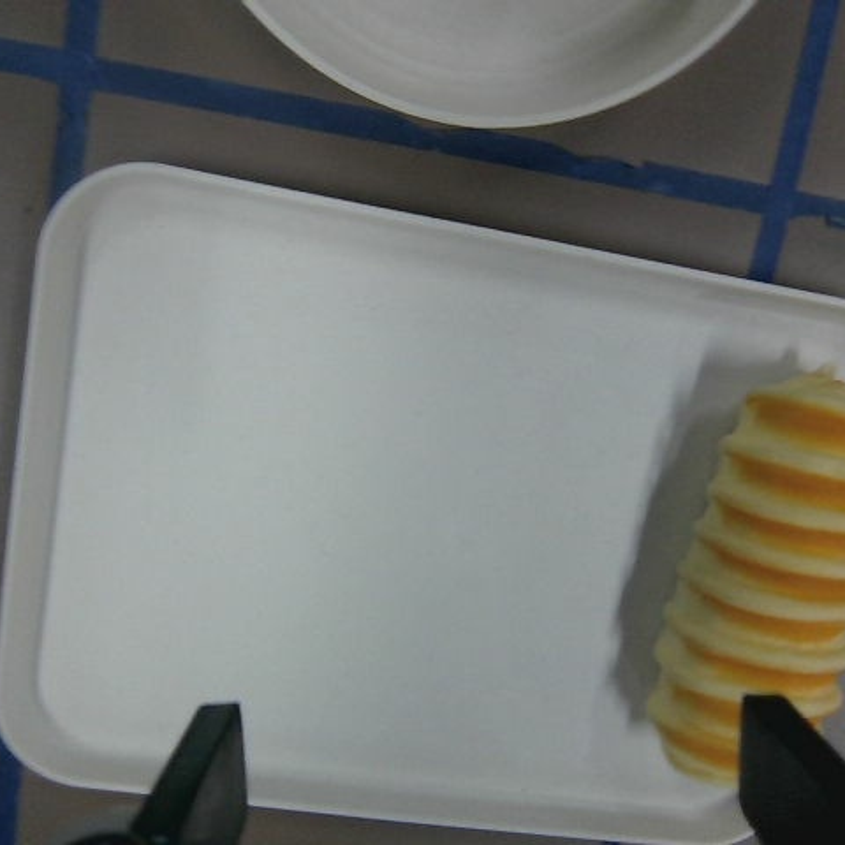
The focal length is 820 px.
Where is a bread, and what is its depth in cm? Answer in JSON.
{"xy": [780, 562], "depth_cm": 26.7}
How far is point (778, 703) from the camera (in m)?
0.14
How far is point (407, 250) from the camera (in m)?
0.28
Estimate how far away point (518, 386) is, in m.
0.29
